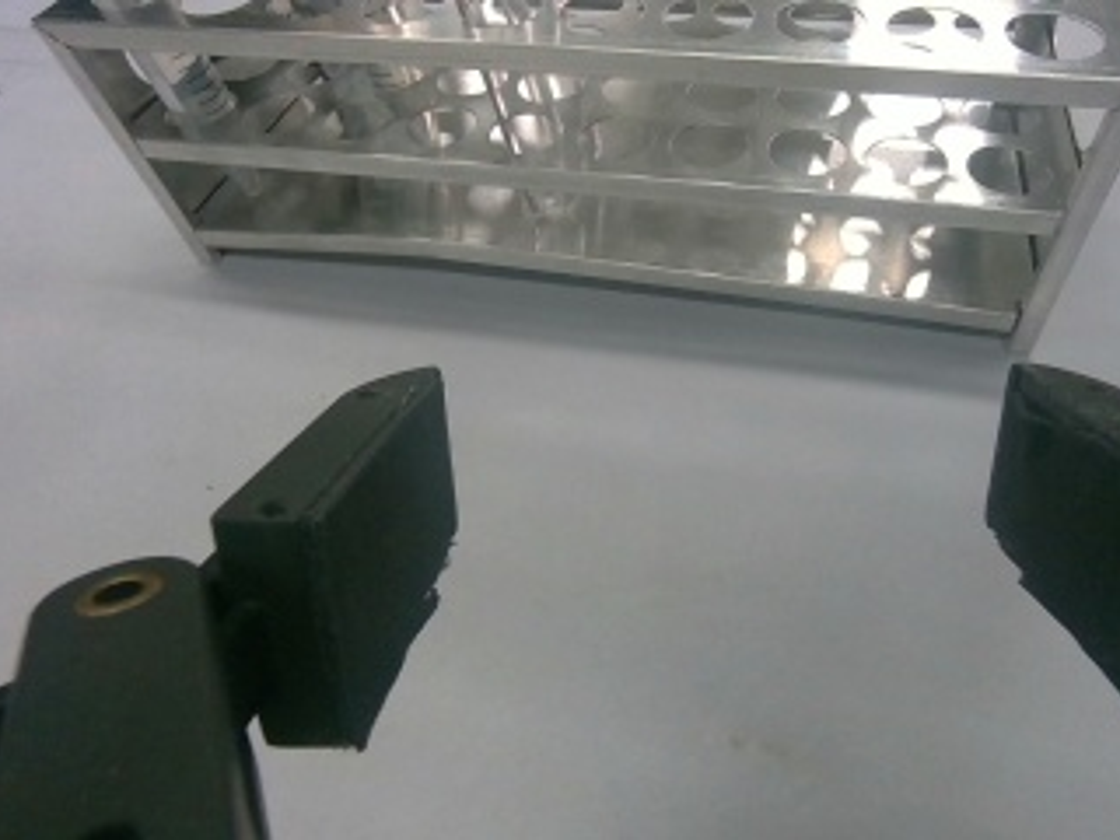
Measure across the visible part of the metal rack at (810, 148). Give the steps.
Actual size ≈ 24.2 cm
Edge pixels: (141, 173), (1114, 173)
Size in pixels = 1114 - 141 = 973 px
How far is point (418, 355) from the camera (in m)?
0.206
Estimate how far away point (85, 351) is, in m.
0.212
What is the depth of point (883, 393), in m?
0.190
